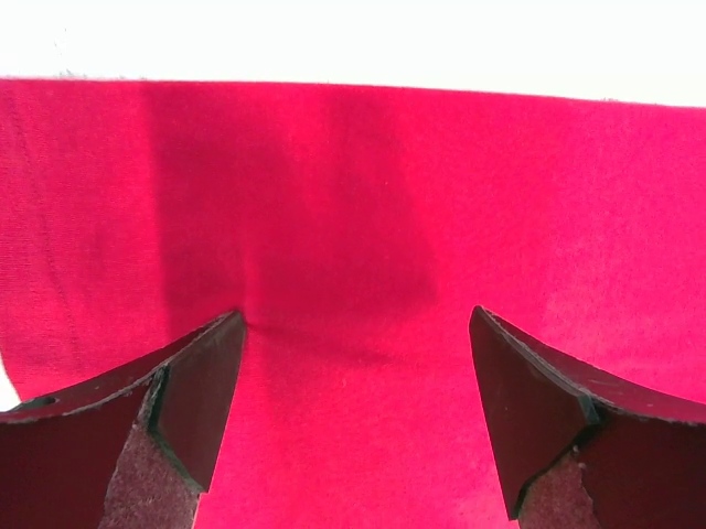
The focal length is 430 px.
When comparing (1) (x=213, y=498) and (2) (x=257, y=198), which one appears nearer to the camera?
(2) (x=257, y=198)

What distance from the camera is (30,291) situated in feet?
0.459

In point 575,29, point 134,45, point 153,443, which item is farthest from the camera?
point 575,29

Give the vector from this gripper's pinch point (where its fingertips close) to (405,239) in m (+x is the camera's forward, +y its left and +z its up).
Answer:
(0.008, -0.018, 0.028)

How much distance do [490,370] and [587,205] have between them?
0.084 m

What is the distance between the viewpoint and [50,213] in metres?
0.135

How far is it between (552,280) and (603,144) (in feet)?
0.180

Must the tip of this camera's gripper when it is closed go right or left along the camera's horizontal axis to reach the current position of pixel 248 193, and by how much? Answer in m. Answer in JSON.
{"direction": "left", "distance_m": 0.035}

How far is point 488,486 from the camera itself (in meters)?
0.190

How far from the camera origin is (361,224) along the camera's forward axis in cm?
15.3

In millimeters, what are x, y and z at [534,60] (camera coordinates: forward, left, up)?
(152, -62, 74)

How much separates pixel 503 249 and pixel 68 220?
0.150 m

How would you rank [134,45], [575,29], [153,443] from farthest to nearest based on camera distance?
[575,29], [134,45], [153,443]

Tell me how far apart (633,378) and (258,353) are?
0.163m

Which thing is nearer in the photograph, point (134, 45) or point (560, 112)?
point (134, 45)

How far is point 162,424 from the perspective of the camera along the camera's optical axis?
0.289 feet

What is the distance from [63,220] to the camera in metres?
0.136

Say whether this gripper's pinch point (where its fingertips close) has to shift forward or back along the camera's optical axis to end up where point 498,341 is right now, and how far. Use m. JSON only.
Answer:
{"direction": "back", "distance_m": 0.030}

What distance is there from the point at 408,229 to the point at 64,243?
0.376ft

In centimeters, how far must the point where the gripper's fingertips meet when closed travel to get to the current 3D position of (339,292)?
1.3

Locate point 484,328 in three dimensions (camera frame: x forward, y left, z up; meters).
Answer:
(0.132, -0.039, -0.019)

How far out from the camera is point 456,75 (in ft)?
0.487

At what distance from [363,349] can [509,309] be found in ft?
0.197

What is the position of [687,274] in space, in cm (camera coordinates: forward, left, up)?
(18.2, -14.0, -0.4)

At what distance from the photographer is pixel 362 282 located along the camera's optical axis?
158mm

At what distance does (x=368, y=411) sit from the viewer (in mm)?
171
